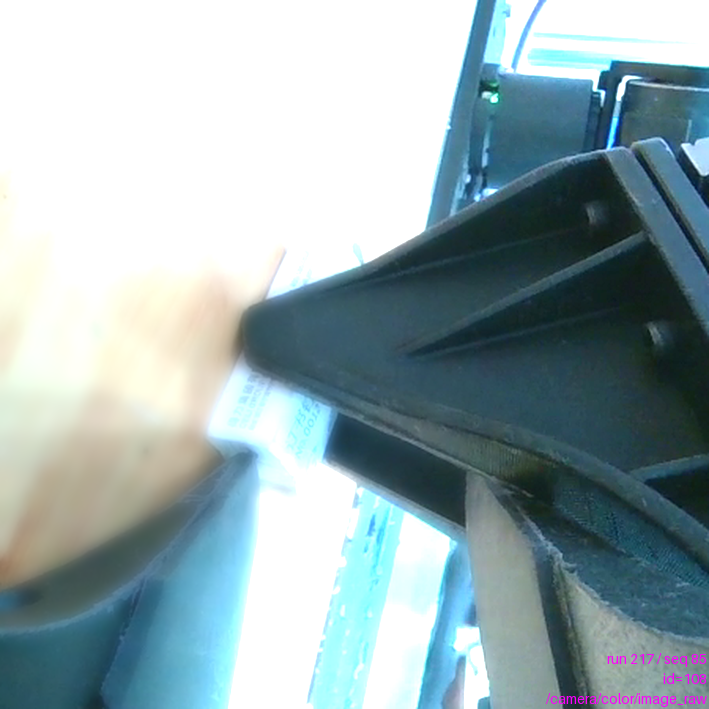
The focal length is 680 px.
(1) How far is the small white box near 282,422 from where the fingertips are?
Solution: around 2.1 centimeters
